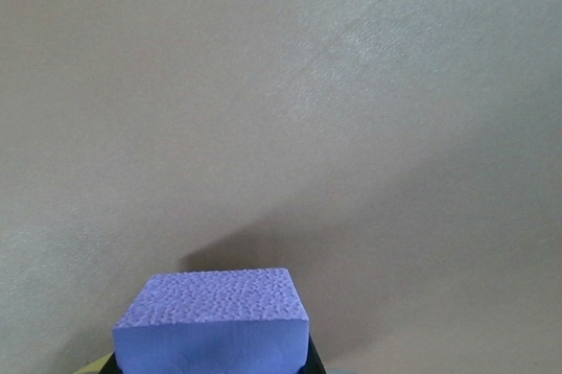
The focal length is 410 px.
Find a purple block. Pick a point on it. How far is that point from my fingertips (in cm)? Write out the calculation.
Where the fingertips would meet: pixel (218, 346), depth ≈ 16.4 cm
Purple block: pixel (211, 344), depth ≈ 12.2 cm
Forward = object depth − fingertip depth = 12.2 − 16.4 = -4.2 cm
Right of the fingertips ≈ 0.1 cm
Down from the fingertips ≈ -1.6 cm
Straight-line distance = √(forward² + right² + down²) = √((-4.2)² + 0.1² + (-1.6)²) = 4.5 cm
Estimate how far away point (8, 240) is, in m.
0.197
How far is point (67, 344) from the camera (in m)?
0.201
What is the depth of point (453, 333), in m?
0.192
